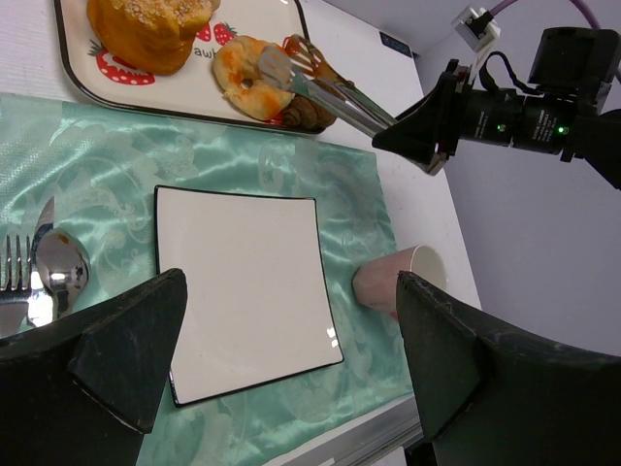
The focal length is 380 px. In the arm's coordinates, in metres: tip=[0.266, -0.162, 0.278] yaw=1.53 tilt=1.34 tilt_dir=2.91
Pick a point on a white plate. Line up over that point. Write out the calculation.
White plate: pixel (257, 325)
Going straight down, the gripper lands at: (111, 340)
Gap right in the image ≈ 0.146 m
Gap up in the image ≈ 0.028 m
Image right, in the arm's axes = (cos(yaw), sin(yaw)) = (cos(1.53), sin(1.53)) = (0.041, 0.999)
Image up, in the arm's axes = (-sin(yaw), cos(yaw)) = (-0.999, 0.041)
Move = gap right × image right + gap up × image up = 0.146 × (0.041, 0.999) + 0.028 × (-0.999, 0.041) = (-0.022, 0.147) m
Goal = tip + move = (0.266, -0.162) + (-0.022, 0.147) = (0.244, -0.015) m
Distance to move = √((-0.022)² + 0.147²) = 0.149 m
Already lined up (within 0.02 m)? 0.149 ≥ 0.02, so no
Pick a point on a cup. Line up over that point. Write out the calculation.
Cup: pixel (375, 277)
Going straight down, the gripper lands at: (111, 340)
Gap right in the image ≈ 0.300 m
Gap up in the image ≈ 0.103 m
Image right, in the arm's axes = (cos(yaw), sin(yaw)) = (cos(1.53), sin(1.53)) = (0.041, 0.999)
Image up, in the arm's axes = (-sin(yaw), cos(yaw)) = (-0.999, 0.041)
Move = gap right × image right + gap up × image up = 0.300 × (0.041, 0.999) + 0.103 × (-0.999, 0.041) = (-0.091, 0.304) m
Goal = tip + move = (0.266, -0.162) + (-0.091, 0.304) = (0.175, 0.142) m
Distance to move = √((-0.091)² + 0.304²) = 0.317 m
Already lined up (within 0.02 m)? 0.317 ≥ 0.02, so no
